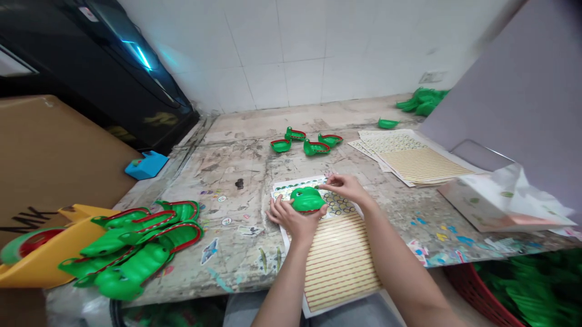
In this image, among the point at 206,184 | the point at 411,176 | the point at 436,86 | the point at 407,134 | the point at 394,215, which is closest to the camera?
the point at 394,215

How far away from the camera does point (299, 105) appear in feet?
3.668

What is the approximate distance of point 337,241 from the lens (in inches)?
12.72

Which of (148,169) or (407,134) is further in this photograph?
(407,134)

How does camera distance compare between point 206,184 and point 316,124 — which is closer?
point 206,184

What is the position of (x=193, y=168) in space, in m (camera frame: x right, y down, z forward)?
(-0.399, 0.020, 0.590)

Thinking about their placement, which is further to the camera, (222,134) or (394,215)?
(222,134)

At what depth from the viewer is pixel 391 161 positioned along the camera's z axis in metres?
0.514

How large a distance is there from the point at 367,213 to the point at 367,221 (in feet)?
0.089

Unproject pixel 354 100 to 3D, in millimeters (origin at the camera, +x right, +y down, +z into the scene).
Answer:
(500, -668, 1105)

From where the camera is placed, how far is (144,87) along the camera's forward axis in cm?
71.1

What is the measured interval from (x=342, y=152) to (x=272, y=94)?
0.823 metres

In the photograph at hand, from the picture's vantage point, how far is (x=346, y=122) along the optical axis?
31.72 inches

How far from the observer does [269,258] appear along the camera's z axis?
31.2cm

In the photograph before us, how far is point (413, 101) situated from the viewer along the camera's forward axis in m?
0.852

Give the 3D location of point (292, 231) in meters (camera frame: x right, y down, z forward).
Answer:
(0.006, 0.197, 0.318)

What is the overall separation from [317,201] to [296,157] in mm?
294

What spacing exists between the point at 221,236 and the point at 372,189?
448 millimetres

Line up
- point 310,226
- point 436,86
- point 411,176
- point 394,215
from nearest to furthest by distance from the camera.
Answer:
1. point 310,226
2. point 394,215
3. point 411,176
4. point 436,86

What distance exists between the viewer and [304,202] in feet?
1.057

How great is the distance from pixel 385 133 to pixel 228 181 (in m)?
0.747

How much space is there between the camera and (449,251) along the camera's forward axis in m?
0.295

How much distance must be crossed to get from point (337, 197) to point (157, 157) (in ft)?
2.476
